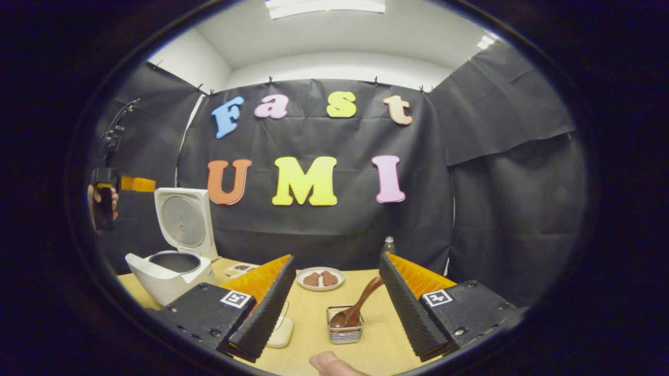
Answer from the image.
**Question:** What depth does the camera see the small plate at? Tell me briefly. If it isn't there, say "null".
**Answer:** 61.5 cm from the camera.

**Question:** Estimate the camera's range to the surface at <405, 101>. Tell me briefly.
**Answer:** Roughly 96.0 cm from the viewpoint.

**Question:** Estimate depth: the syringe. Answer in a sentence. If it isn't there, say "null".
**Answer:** null

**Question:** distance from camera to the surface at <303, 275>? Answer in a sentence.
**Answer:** It's about 62.0 cm away.

